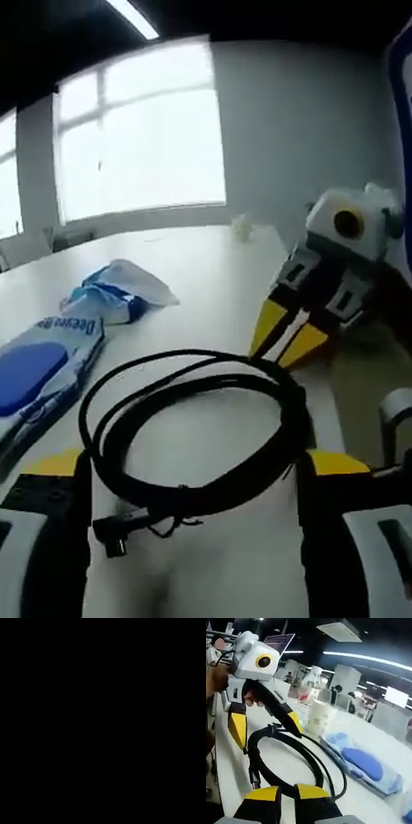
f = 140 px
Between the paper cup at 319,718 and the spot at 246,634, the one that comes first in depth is the spot at 246,634.
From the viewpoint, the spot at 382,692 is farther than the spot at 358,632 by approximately forty-eight centimetres.
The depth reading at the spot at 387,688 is three hundred six centimetres.
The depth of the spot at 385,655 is three hundred forty-three centimetres.
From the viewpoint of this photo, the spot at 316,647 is five hundred three centimetres away.
